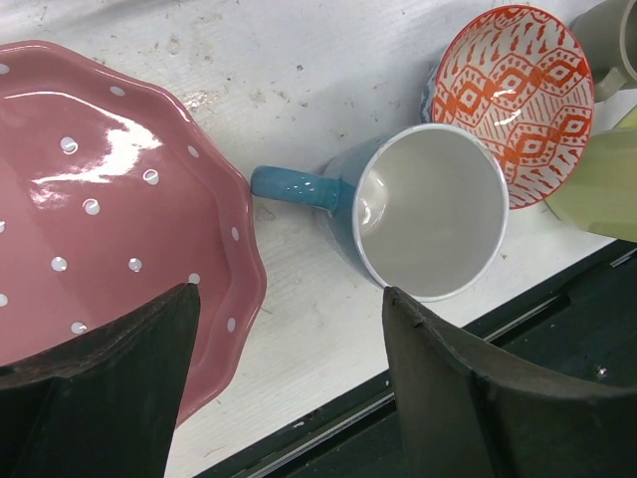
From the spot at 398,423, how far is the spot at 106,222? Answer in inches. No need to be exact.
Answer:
approximately 10 in
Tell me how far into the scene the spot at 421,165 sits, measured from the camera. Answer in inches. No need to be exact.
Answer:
approximately 10 in
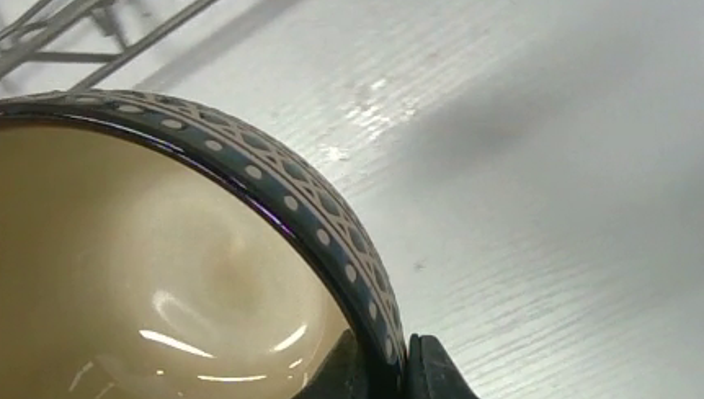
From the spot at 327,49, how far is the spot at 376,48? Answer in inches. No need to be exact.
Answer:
approximately 1 in
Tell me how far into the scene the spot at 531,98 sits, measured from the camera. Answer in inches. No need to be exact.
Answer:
approximately 11 in
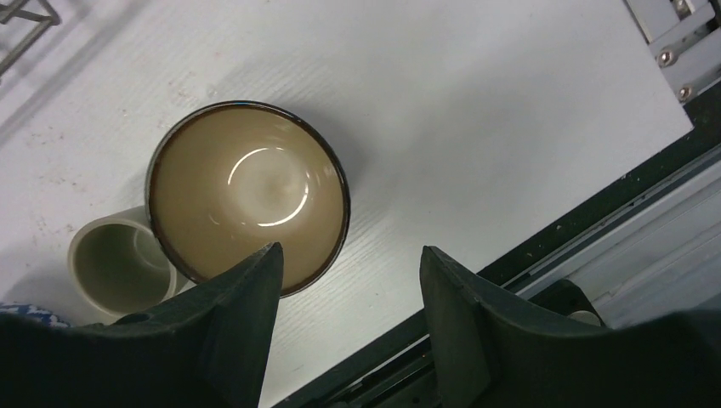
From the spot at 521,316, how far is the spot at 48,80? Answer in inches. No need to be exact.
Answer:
approximately 12 in
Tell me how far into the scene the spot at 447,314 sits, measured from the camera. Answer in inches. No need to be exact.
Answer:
approximately 4 in
